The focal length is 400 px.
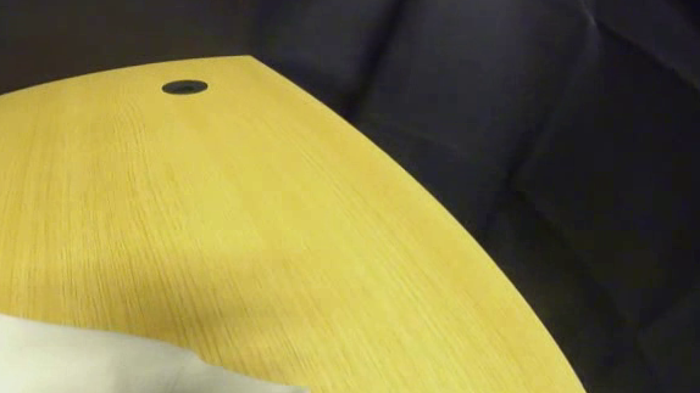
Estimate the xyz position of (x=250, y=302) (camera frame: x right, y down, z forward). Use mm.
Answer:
(-51, 63, 192)

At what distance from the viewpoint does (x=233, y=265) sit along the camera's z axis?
0.21 m

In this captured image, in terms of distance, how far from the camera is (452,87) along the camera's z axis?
556mm

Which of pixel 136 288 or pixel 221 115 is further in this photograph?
pixel 221 115

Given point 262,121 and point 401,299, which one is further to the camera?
point 262,121

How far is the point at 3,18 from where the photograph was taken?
1.036 feet

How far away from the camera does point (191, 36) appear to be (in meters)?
0.53

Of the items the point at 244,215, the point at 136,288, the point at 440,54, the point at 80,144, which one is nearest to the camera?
the point at 136,288

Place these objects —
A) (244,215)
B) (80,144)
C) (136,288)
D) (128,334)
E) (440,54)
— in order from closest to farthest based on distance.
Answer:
1. (128,334)
2. (136,288)
3. (244,215)
4. (80,144)
5. (440,54)

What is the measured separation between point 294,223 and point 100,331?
144 mm

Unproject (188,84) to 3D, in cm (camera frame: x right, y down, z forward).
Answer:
(-18.7, -17.1, 45.3)

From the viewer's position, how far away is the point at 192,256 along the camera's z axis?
0.687ft

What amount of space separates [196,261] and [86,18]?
45.7cm

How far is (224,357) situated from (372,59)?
21.75 inches

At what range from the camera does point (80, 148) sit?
0.29 meters

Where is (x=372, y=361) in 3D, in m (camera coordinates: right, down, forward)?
(0.016, 0.091, 0.180)

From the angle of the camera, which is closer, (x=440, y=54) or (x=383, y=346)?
(x=383, y=346)

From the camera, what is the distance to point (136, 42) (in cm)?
47.7

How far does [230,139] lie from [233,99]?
4.30 inches

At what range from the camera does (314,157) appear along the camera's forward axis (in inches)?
13.32

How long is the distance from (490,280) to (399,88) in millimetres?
410

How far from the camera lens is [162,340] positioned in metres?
0.16

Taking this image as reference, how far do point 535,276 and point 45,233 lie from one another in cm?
59.8
